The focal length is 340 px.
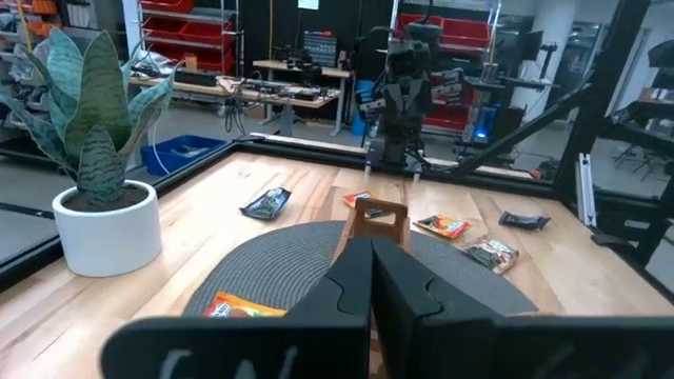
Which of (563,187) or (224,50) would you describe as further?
(224,50)

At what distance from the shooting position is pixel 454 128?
425.0cm

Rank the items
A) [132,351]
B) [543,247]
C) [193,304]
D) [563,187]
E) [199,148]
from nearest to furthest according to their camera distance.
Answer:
[132,351], [193,304], [543,247], [563,187], [199,148]

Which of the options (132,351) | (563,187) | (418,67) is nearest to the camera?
(132,351)

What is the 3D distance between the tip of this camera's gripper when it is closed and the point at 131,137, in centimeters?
32.2

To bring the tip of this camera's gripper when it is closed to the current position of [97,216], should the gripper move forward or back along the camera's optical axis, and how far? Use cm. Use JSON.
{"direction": "forward", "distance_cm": 21.9}

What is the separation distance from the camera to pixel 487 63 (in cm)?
387.4

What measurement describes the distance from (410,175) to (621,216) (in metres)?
0.442

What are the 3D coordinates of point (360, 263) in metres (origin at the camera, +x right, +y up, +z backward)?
(0.005, -0.017, -0.081)

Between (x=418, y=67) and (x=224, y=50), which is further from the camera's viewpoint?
(x=224, y=50)

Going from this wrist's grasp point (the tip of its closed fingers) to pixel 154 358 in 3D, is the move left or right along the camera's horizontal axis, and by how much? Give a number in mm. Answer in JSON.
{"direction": "left", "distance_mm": 29}

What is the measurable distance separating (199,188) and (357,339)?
598mm

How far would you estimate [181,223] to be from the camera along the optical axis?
1.553 ft

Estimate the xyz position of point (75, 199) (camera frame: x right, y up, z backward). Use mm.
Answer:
(-284, -7, -362)

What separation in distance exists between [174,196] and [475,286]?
0.464 meters

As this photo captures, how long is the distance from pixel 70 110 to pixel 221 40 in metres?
4.733

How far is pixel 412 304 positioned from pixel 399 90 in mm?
543

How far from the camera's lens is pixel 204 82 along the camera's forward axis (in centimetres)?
209.4

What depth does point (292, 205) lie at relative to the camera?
0.564m

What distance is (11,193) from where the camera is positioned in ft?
7.203

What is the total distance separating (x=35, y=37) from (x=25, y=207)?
110.7 cm

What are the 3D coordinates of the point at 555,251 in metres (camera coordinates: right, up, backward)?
(0.329, -0.089, -0.516)

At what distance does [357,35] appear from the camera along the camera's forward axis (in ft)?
14.626

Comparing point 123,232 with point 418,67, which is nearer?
point 123,232

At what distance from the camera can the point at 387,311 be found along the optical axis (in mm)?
80

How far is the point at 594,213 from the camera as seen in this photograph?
0.634 metres

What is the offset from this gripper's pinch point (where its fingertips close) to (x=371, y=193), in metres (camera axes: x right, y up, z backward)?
(0.050, 0.018, -0.539)
